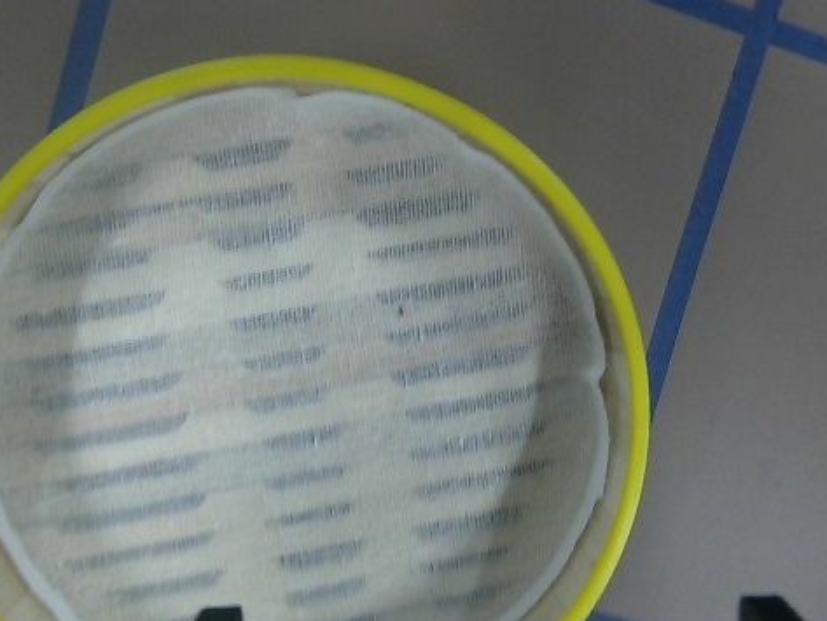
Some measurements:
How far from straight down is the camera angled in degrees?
approx. 6 degrees
